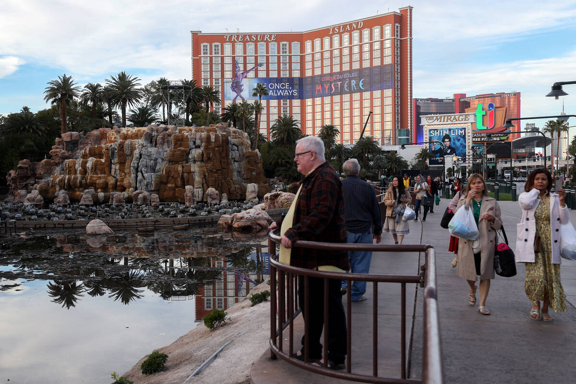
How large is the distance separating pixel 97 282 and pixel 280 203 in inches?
796

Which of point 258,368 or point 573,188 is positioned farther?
point 573,188

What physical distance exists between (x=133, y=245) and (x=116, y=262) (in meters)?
4.23

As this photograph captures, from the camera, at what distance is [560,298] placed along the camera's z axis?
525 centimetres

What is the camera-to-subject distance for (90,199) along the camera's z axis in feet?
153

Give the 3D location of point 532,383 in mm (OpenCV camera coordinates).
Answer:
(1856, 1452, 3672)

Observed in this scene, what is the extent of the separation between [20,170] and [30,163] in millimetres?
1306

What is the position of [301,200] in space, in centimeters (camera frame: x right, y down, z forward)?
(11, 7, 377)

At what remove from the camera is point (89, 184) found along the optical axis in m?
49.3

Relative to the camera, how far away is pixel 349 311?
327 cm

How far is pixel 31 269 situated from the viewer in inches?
695

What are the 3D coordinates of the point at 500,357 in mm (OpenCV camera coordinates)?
(1858, 1444, 4223)

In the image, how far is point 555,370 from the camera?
12.9 feet

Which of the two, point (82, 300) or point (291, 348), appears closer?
point (291, 348)

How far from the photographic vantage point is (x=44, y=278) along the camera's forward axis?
16031mm

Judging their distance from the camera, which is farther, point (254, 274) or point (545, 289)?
point (254, 274)

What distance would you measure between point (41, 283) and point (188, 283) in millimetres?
4632

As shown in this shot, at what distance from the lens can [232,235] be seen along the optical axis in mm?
26406

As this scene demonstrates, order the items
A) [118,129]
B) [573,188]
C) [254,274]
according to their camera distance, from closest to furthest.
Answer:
[254,274]
[573,188]
[118,129]

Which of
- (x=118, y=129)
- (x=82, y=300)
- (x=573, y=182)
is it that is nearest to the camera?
(x=82, y=300)

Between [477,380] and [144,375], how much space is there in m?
5.35

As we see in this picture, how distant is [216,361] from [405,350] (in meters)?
3.52

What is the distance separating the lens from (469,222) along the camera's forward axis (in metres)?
5.66
